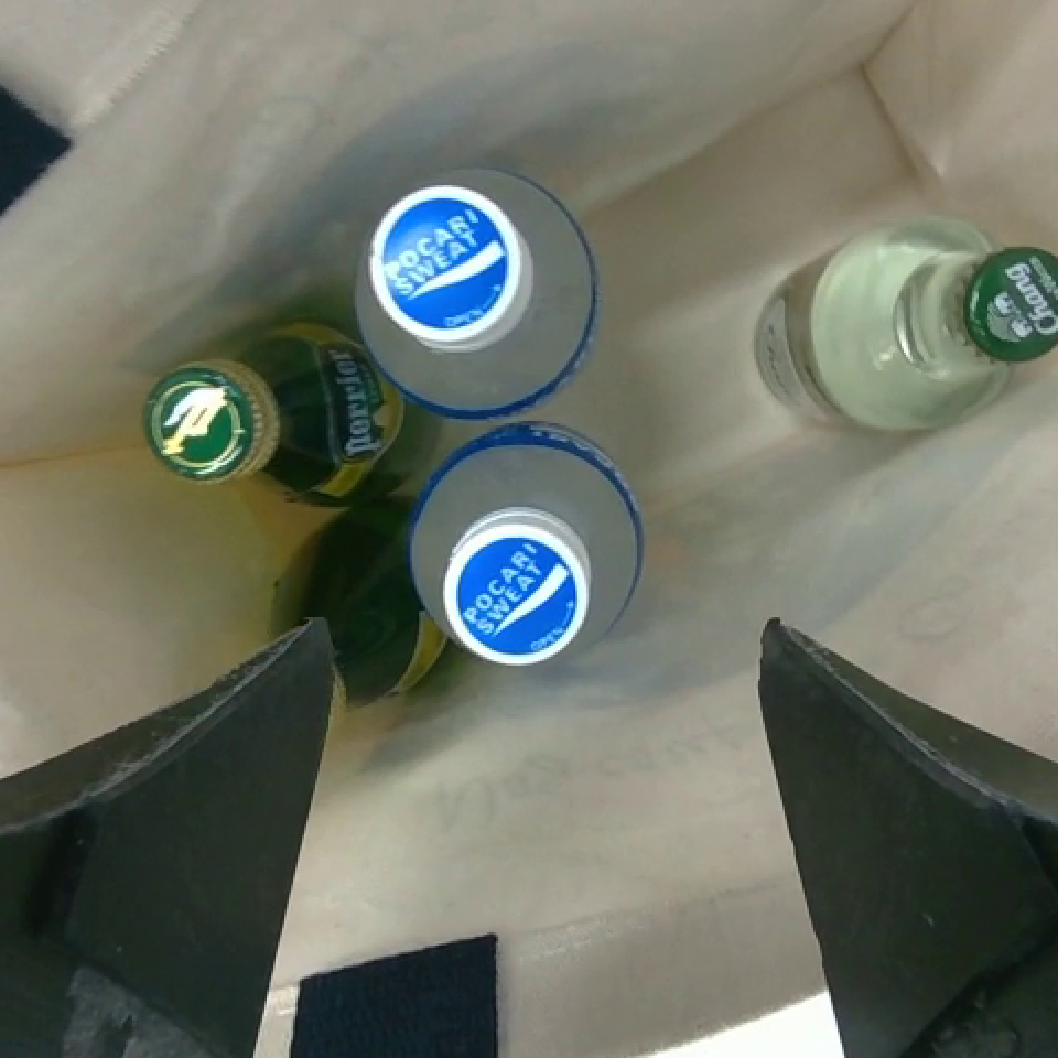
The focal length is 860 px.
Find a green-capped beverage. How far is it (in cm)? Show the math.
Position in the image: (898, 331)
Edges: (870, 233), (963, 418)
Size in the image = √((963 - 870)² + (418 - 233)²) = 207 px
True size ≈ 6.1 cm
Depth = focal length · true size / size in the image = 860 · 6.1 / 207 = 25.3 cm
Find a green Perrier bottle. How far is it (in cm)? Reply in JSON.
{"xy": [389, 640], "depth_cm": 25.8}
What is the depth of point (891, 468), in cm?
26.9
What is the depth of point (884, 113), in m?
0.34
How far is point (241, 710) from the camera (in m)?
0.11
